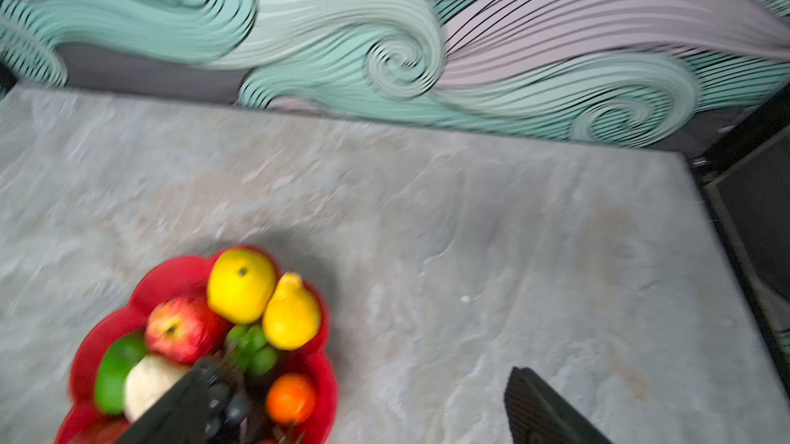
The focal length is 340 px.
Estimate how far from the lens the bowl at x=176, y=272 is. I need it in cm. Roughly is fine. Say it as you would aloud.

Thirty-eight centimetres

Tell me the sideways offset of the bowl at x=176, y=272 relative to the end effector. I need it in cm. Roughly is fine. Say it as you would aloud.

Twenty centimetres left

